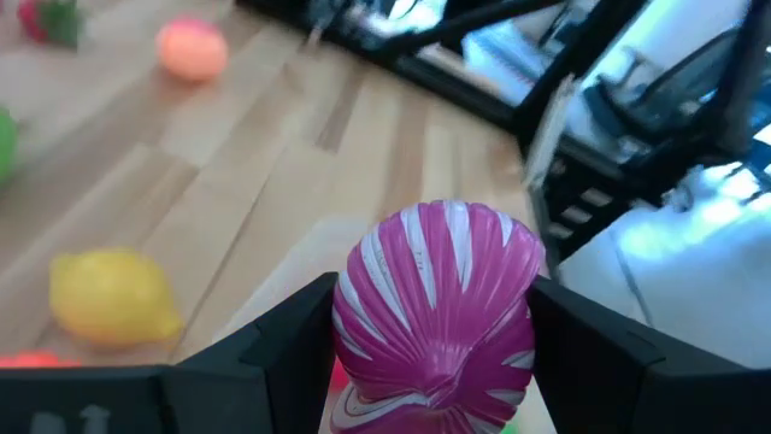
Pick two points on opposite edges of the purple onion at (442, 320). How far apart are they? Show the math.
True span ≈ 4.3 cm
Opposite edges: (331, 312), (531, 327)
Apparent span = √((531 − 331)² + (327 − 312)²) = 201 px
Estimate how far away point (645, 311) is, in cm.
208.3
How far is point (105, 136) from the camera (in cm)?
26.5
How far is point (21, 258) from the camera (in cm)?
19.6
